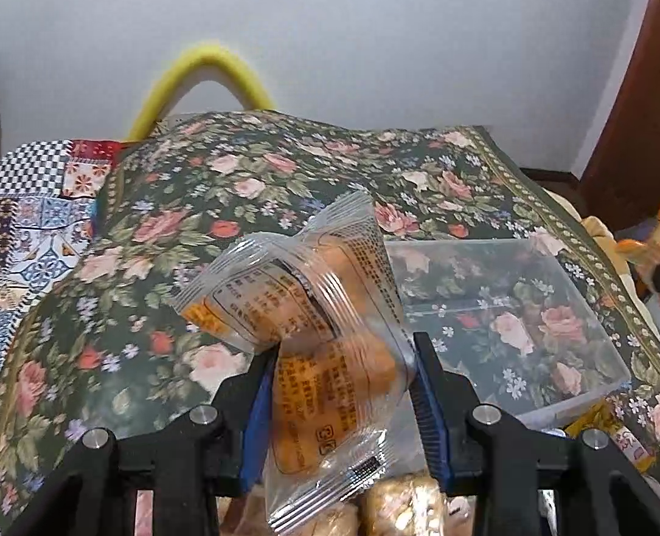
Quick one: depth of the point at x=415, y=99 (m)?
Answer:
1.438
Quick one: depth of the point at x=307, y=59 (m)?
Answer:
1.213
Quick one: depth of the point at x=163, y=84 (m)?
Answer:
1.106
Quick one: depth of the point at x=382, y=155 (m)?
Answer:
0.613
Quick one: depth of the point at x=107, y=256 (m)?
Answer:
0.332
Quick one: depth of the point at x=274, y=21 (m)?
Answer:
1.080
